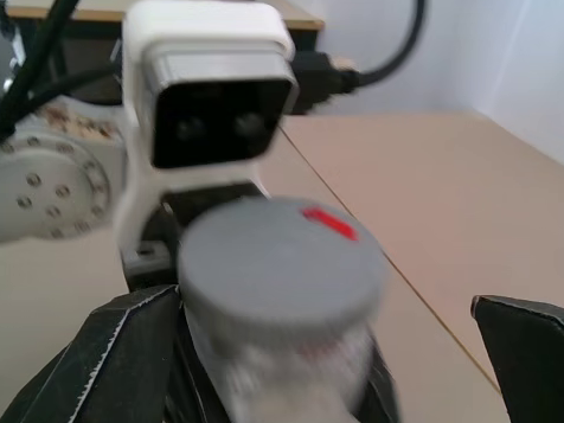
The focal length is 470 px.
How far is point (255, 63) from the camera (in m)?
0.124
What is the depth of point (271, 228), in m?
0.115
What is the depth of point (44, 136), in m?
0.192
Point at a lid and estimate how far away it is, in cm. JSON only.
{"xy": [280, 271], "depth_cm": 10.1}
